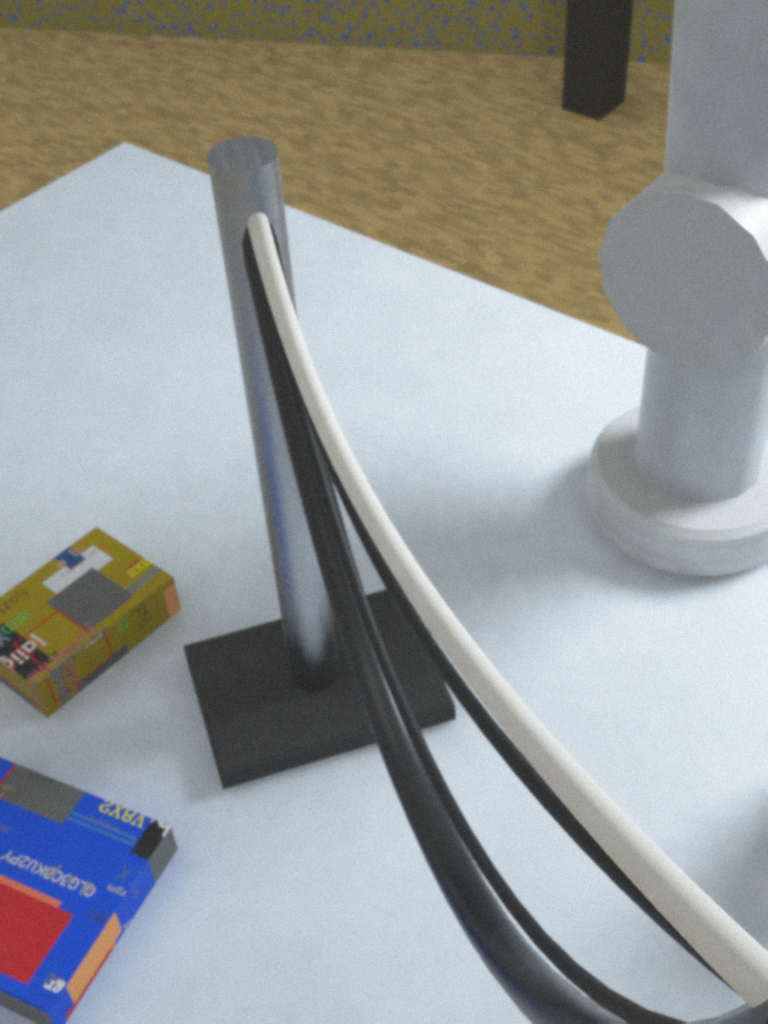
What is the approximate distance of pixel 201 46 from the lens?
10.782ft

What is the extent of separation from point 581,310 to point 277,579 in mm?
1881

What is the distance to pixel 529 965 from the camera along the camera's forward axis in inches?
13.05

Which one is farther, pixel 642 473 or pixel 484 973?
pixel 642 473

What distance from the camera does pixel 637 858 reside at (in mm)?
217

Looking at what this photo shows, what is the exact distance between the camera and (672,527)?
0.677m

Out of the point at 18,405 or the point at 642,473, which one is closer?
the point at 642,473

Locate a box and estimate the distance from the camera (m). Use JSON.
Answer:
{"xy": [79, 618], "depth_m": 0.660}

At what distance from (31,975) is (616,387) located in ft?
1.622

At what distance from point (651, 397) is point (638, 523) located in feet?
0.224

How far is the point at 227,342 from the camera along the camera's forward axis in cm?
87.3

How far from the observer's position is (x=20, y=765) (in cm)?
60.5

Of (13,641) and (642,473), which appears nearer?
(13,641)

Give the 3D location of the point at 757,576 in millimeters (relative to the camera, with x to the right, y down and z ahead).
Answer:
(203, 35, 695)

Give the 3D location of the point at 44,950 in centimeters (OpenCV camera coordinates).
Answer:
(-14.3, 18.4, 53.6)

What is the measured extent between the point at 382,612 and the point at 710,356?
211 mm

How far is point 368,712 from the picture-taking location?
45.2cm

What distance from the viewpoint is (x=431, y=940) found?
1.812 ft
